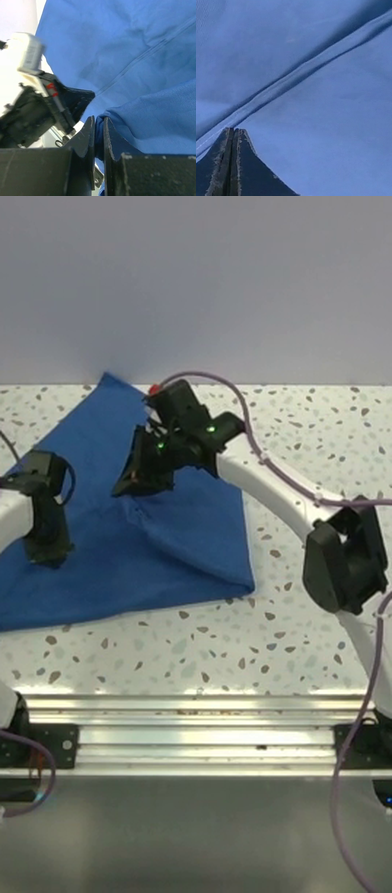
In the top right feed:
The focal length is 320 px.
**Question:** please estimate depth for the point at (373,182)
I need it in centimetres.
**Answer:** approximately 18.8 centimetres

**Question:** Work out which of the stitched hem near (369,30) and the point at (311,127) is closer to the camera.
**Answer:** the stitched hem near (369,30)

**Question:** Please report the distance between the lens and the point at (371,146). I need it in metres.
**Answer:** approximately 0.180 metres

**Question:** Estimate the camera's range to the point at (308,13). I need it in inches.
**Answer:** approximately 5.6 inches

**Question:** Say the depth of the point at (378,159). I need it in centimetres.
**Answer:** approximately 18.4 centimetres

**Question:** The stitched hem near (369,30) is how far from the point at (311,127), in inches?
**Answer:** approximately 2.3 inches

